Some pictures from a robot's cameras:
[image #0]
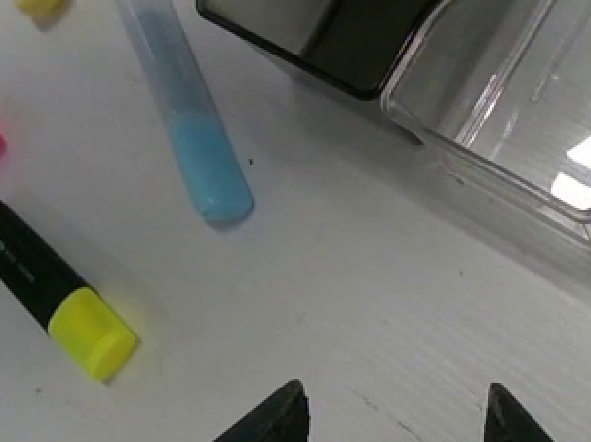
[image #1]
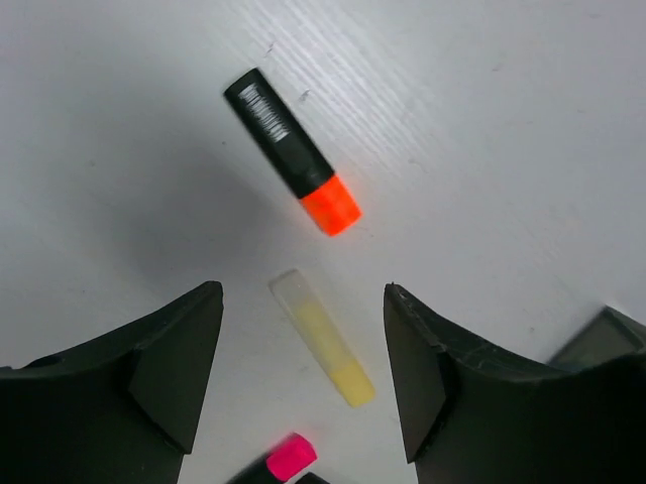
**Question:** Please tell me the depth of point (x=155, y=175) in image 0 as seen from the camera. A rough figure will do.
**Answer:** 36 cm

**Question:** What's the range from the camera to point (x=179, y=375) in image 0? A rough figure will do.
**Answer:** 34 cm

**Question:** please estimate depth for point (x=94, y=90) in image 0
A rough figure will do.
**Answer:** 39 cm

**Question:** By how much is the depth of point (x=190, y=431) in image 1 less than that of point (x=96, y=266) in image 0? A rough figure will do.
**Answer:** 25 cm

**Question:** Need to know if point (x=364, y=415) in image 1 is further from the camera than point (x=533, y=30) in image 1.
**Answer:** yes

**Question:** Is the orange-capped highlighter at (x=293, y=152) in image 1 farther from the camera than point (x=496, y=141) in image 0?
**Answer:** no

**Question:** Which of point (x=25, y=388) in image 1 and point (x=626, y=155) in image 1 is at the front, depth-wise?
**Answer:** point (x=25, y=388) in image 1

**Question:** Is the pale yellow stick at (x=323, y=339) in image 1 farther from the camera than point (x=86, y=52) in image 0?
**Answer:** no

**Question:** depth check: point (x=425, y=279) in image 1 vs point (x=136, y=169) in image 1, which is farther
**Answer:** point (x=425, y=279) in image 1

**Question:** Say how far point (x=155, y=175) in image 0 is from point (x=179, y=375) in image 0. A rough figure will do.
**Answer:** 9 cm

